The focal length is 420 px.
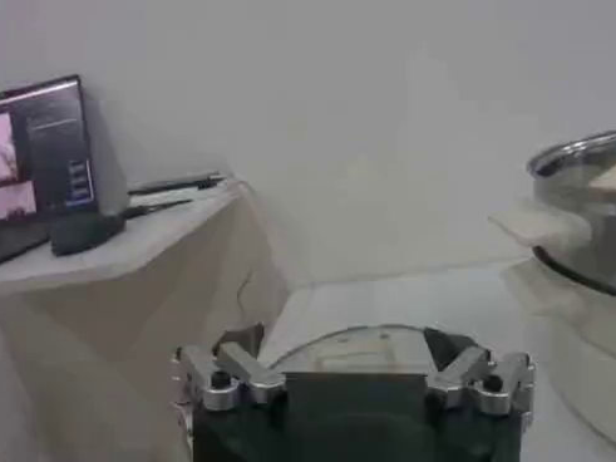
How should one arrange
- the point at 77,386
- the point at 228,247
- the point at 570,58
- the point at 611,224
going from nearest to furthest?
the point at 611,224 → the point at 570,58 → the point at 228,247 → the point at 77,386

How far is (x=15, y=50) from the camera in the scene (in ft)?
2.528

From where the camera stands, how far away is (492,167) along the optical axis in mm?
652

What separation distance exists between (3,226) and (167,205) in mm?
356

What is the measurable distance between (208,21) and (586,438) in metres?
0.741

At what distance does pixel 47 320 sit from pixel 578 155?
104.8cm

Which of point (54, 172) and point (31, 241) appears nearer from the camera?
point (31, 241)

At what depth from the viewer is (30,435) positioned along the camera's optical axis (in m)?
0.936

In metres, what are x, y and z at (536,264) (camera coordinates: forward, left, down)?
(0.363, -0.206, 0.030)

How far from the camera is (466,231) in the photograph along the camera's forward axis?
0.690 meters

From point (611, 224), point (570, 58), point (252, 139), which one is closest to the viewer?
point (611, 224)

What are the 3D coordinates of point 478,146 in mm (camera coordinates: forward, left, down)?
(648, -273, -135)

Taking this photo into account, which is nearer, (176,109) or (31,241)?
(31,241)

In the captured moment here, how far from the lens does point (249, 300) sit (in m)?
0.818

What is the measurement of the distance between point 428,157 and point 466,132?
0.227 feet

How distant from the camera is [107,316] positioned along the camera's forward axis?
2.962ft

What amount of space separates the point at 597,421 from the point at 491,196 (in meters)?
0.403

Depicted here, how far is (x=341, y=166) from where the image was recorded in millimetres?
705

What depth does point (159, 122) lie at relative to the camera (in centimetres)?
74.9

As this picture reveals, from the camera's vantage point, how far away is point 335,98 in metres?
0.675

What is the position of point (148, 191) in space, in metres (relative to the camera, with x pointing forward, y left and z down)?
(0.734, 0.277, -0.069)

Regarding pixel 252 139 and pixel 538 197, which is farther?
pixel 252 139

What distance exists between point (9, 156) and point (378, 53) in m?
0.682
